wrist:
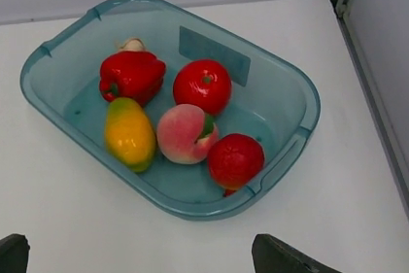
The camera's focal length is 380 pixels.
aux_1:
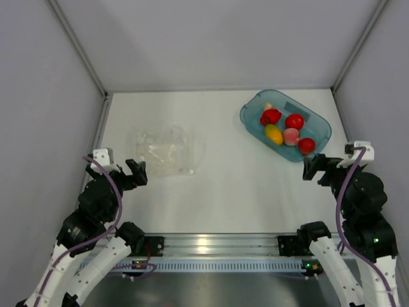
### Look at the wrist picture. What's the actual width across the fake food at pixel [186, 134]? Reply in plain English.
The true width of the fake food at pixel [186, 134] is 7.2 centimeters.

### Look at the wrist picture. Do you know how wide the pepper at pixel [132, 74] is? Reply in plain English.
The pepper at pixel [132, 74] is approximately 9.3 centimeters in width.

